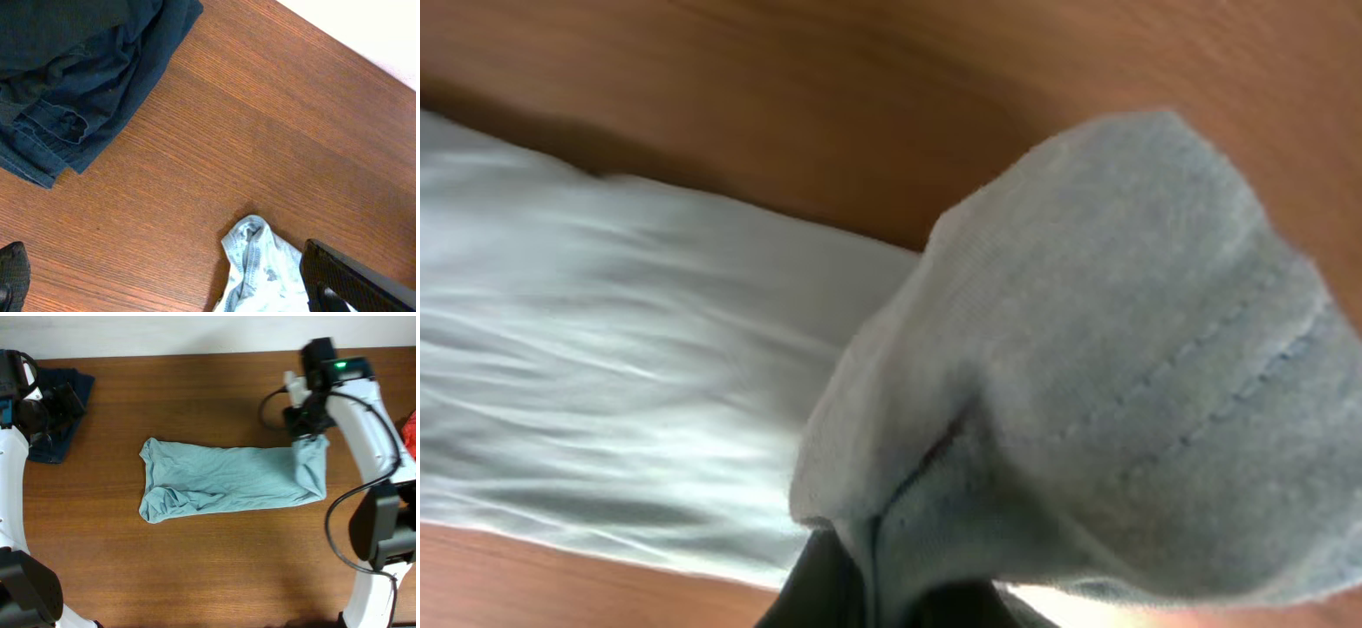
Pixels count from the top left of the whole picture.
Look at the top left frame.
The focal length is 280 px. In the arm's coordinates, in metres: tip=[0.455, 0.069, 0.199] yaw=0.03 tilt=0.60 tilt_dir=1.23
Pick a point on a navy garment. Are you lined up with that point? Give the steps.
Navy garment: pixel (20, 69)
Going straight down, the gripper lands at: (118, 207)
Gap right in the picture ≈ -0.089 m
Gap up in the picture ≈ 0.121 m
Picture right, in the arm's axes = (cos(yaw), sin(yaw)) = (cos(0.03), sin(0.03)) = (1.000, 0.030)
Picture up, in the arm's axes = (-sin(yaw), cos(yaw)) = (-0.030, 1.000)
Move = gap right * picture right + gap up * picture up = -0.089 * (1.000, 0.030) + 0.121 * (-0.030, 1.000) = (-0.093, 0.118) m
New position = tip + move = (0.455, 0.069) + (-0.093, 0.118) = (0.362, 0.187) m
Distance to move = sqrt((-0.093)^2 + 0.118^2) = 0.150 m
Lined up (within 0.02 m)? 0.150 >= 0.02, so no
